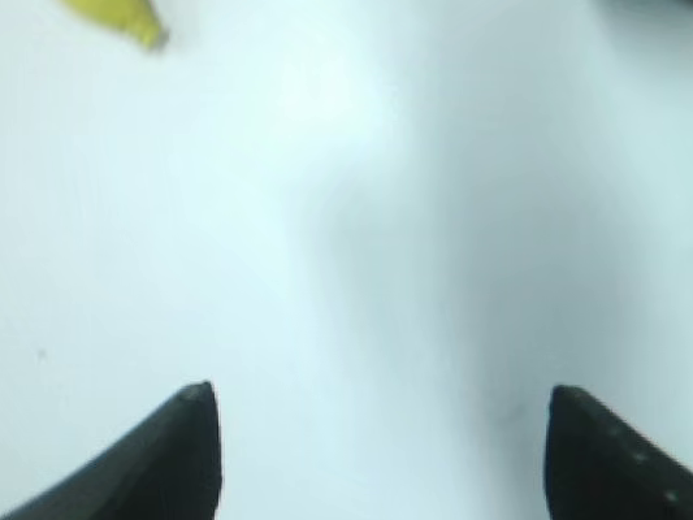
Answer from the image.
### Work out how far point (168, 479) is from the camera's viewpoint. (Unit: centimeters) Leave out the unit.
9.5

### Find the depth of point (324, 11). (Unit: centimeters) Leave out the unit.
26.2

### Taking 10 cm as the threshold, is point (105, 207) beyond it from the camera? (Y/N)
Y

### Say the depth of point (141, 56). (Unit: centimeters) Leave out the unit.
27.9

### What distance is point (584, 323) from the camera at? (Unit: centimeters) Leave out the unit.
27.7

